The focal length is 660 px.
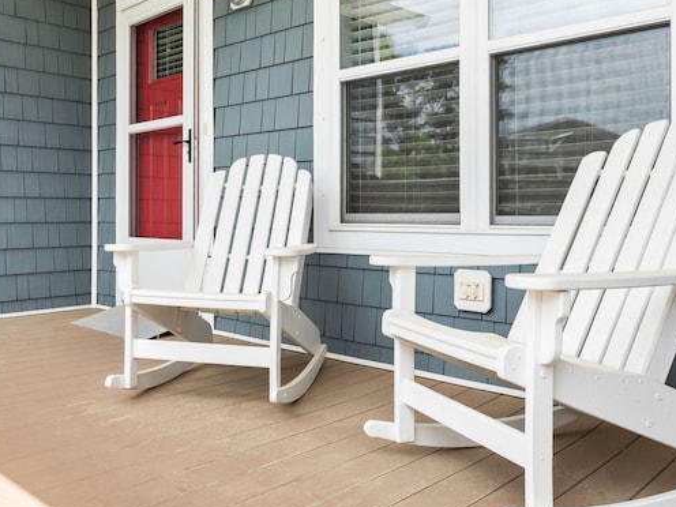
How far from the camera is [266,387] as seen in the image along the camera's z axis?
2.77 meters

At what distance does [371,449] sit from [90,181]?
12.1 ft

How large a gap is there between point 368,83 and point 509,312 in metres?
1.27

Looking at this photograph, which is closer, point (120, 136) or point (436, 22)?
point (436, 22)

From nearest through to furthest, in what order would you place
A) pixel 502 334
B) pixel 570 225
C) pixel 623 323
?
pixel 623 323 < pixel 570 225 < pixel 502 334

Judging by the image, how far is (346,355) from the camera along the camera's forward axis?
10.8 ft

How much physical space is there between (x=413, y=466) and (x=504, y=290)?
3.39 feet

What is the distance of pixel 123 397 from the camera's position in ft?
8.44

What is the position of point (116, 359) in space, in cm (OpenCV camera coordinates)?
(-110, 53, 328)

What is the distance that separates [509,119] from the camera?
8.93 feet

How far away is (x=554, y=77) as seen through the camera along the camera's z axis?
2.59 meters

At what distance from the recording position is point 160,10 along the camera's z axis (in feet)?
14.2

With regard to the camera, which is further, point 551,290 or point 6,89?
point 6,89

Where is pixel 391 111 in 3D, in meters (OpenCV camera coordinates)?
(0.25, -0.67, 3.10)

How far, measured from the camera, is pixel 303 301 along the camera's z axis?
3480 mm

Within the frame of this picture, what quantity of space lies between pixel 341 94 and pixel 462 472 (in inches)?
77.3

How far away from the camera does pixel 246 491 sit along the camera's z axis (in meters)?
1.72

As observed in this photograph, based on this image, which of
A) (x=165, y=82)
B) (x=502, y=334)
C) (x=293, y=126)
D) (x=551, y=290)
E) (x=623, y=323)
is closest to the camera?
(x=551, y=290)

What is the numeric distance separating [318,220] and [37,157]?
8.19 ft

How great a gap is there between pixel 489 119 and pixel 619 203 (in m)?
0.83

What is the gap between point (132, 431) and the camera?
2.17m

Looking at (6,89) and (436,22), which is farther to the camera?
(6,89)

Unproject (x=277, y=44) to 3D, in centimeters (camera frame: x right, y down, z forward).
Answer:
(-32, -112, 352)
